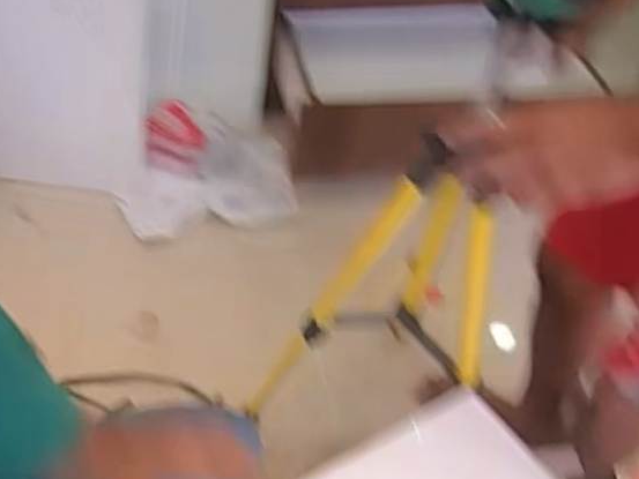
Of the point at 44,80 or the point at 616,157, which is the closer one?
the point at 616,157

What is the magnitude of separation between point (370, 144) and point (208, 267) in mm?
414

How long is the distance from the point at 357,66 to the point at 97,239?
0.832 meters

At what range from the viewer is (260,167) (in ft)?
5.374

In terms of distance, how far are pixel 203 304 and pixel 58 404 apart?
1026mm

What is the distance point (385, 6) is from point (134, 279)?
0.885 metres

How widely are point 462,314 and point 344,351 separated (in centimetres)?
24.1

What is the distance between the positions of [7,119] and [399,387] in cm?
105.1

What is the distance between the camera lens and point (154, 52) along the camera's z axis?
154.1cm

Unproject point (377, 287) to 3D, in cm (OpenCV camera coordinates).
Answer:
(7.4, 6.8, 101.3)

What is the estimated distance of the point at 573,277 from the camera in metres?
1.003

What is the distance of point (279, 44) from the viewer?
64.55 inches

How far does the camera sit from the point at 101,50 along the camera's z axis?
4.971 feet

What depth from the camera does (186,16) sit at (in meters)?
1.488

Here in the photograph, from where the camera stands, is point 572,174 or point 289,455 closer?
point 572,174

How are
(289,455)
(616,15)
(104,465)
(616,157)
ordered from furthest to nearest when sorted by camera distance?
1. (289,455)
2. (616,15)
3. (616,157)
4. (104,465)

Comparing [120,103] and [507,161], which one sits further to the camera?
[120,103]

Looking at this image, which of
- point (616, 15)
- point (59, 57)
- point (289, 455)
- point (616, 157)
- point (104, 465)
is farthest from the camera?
point (59, 57)

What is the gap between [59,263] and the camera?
1.443 m

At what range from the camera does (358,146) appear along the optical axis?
1527mm

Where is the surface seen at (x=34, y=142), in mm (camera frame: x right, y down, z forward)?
(-657, -223, 1614)

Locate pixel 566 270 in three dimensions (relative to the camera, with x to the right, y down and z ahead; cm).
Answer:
(31.6, 4.4, 100.4)

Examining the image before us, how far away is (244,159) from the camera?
162.4 cm
